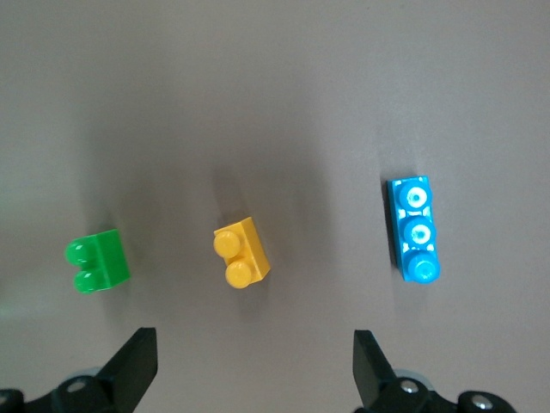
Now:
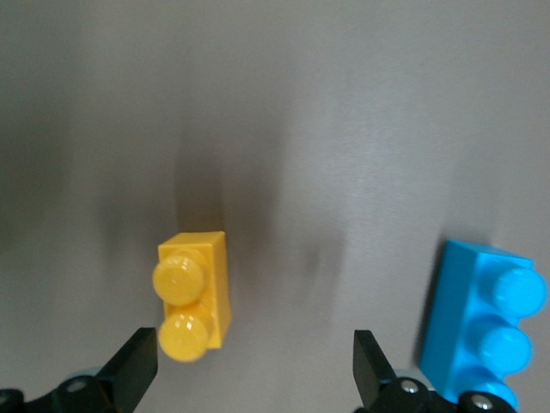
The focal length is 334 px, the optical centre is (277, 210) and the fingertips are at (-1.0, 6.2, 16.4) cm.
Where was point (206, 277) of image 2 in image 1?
[242, 240]
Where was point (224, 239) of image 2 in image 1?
[252, 221]
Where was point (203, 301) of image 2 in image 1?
[244, 254]
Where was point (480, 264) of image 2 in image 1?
[394, 187]
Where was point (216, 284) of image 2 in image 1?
[249, 244]
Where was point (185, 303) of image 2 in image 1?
[233, 255]
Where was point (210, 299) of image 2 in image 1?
[248, 252]
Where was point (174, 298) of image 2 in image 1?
[226, 253]
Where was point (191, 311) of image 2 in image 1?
[239, 259]
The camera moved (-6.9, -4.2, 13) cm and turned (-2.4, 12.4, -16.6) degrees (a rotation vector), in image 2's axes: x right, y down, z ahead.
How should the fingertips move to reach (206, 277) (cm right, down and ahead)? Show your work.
Same point in image 1: (242, 240)
Lens distortion: small
With the camera's turn undone = (242, 240) rotated by (2.4, -12.4, 16.6) degrees = (162, 205)
Parallax in y = 205 - 277 = -72 px
Pixels from centre = 205 - 210 = -5 px
Depth = (focal length * move down - pixels from centre * move ahead) / parallax = (334 * (-4.2) - (-5) * 13) / (-72) = (-1402.8 - (-65)) / (-72) = -1337.8 / (-72) = 18.6 cm
Right of the camera = (x - centre x) * depth / focal length = (206 - 277) * 18.6 / 334 = -4.0 cm
Down from the camera = (y - centre y) * depth / focal length = (277 - 210) * 18.6 / 334 = 3.7 cm
Offset = (right, down, depth) - fingertips = (-4.0, 3.7, 18.6) - (-1.0, 6.2, 16.4) = (-3.0, -2.5, 2.2) cm
Would closing now pinch that exact spot? no
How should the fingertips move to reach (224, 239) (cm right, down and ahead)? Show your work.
Same point in image 1: (252, 221)
Lens distortion: small
With the camera's turn undone = (252, 221) rotated by (2.4, -12.4, 16.6) degrees = (178, 189)
Parallax in y = 189 - 239 = -50 px
Pixels from centre = 189 - 210 = -21 px
Depth = (focal length * move down - pixels from centre * move ahead) / parallax = (334 * (-4.2) - (-21) * 13) / (-50) = (-1402.8 - (-273)) / (-50) = -1129.8 / (-50) = 22.6 cm
Right of the camera = (x - centre x) * depth / focal length = (224 - 277) * 22.6 / 334 = -3.6 cm
Down from the camera = (y - centre y) * depth / focal length = (239 - 210) * 22.6 / 334 = 2.0 cm
Offset = (right, down, depth) - fingertips = (-3.6, 2.0, 22.6) - (-1.0, 6.2, 16.4) = (-2.6, -4.2, 6.2) cm
Would closing now pinch that exact spot? no
